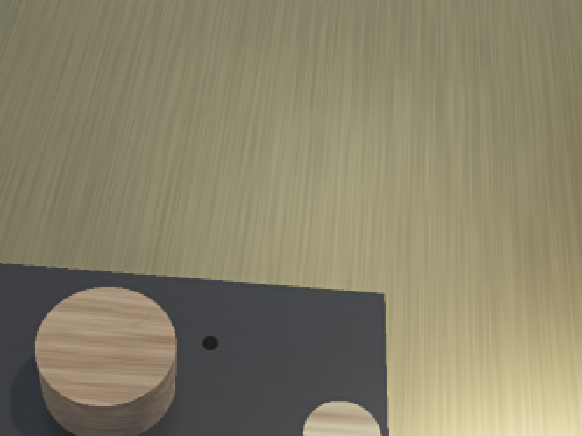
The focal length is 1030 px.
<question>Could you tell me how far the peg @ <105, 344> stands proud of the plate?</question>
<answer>approx. 2.0 cm</answer>
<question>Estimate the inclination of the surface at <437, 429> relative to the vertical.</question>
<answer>approx. 90 degrees</answer>
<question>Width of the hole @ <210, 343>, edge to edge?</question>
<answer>approx. 0.5 cm</answer>
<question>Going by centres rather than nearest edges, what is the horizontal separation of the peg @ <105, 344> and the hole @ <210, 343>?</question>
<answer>approx. 3.1 cm</answer>
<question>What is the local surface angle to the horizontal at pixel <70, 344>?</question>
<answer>approx. 0 degrees</answer>
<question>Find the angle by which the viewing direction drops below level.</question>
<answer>approx. 51 degrees</answer>
